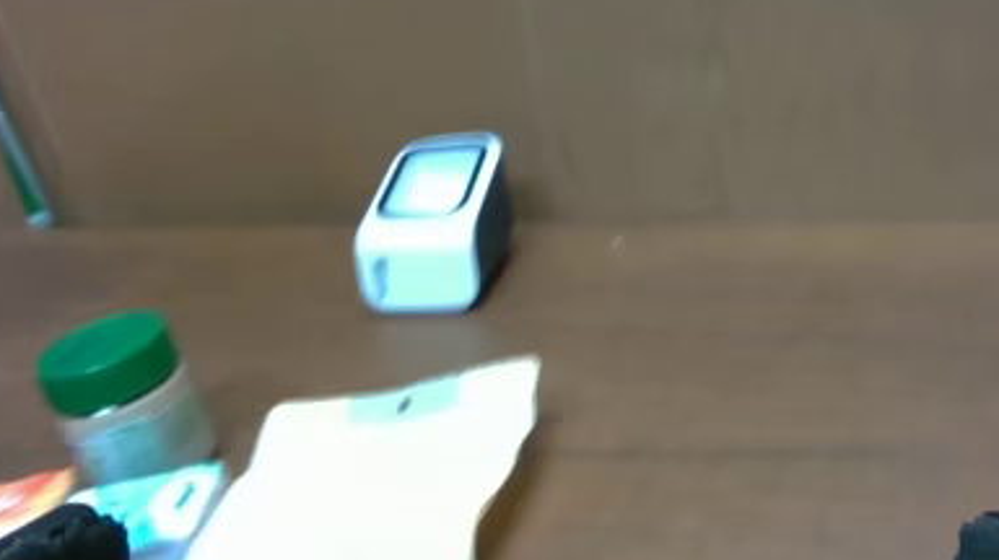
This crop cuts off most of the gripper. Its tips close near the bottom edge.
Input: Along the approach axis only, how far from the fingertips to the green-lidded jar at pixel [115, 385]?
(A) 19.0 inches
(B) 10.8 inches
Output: (B) 10.8 inches
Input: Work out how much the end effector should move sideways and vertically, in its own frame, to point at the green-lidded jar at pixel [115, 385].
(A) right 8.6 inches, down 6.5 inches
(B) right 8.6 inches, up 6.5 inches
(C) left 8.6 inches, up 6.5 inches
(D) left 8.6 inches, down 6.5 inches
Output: (D) left 8.6 inches, down 6.5 inches
